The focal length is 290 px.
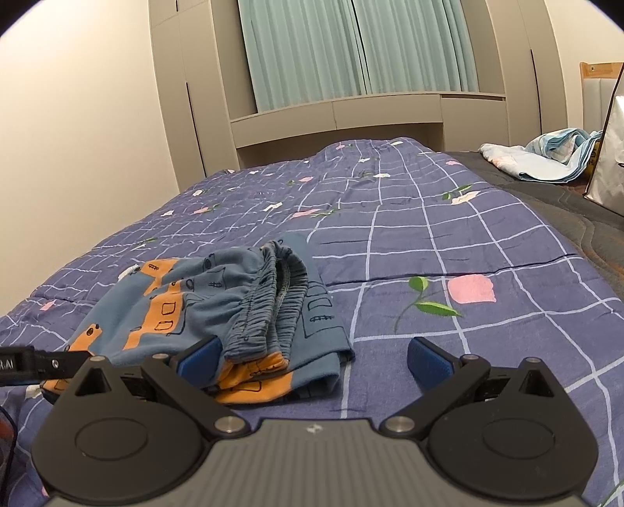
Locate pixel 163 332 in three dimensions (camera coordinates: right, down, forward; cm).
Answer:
(-11.1, 4.6, 18.8)

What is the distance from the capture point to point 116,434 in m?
0.043

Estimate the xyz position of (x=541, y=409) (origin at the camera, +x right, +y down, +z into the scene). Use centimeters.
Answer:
(5.6, 3.5, 4.9)

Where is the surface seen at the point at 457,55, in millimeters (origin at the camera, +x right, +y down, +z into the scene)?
(1115, -1681, 1593)

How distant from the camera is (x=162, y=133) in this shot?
1.791 meters

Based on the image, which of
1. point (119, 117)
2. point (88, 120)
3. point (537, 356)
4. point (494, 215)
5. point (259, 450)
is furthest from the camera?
point (119, 117)

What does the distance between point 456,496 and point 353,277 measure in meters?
0.223

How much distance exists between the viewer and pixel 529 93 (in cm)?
126.1

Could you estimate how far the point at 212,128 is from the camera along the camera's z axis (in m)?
1.771

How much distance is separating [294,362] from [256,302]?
0.046 meters

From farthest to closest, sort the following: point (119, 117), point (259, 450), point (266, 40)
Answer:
point (266, 40) → point (119, 117) → point (259, 450)

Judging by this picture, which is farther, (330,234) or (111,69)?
(111,69)

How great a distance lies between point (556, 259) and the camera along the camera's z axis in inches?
8.10

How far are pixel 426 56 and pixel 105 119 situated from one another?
230.2 centimetres

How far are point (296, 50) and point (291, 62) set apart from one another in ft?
0.369

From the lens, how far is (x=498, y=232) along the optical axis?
275mm

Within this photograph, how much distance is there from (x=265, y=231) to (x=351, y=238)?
0.136 metres

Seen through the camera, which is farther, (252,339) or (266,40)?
(266,40)

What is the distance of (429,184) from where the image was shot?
49.0cm

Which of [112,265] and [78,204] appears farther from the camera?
[78,204]

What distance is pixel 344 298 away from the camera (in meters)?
0.225

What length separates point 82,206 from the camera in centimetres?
119.3

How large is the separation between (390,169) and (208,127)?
5.360 ft
